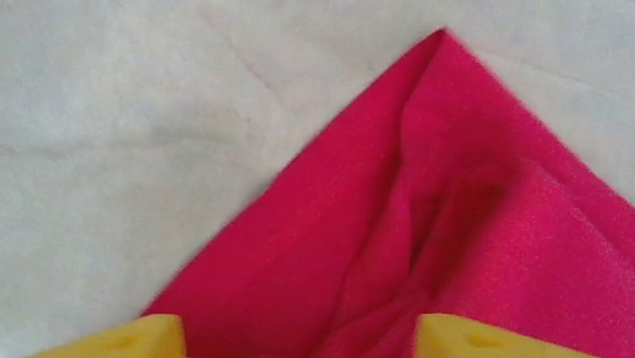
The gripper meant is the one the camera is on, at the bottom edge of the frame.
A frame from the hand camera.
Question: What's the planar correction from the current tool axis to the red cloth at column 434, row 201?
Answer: It's 0.054 meters to the right and 0.038 meters down in the gripper's frame.

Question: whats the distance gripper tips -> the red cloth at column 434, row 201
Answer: 0.125 meters from the fingertips.

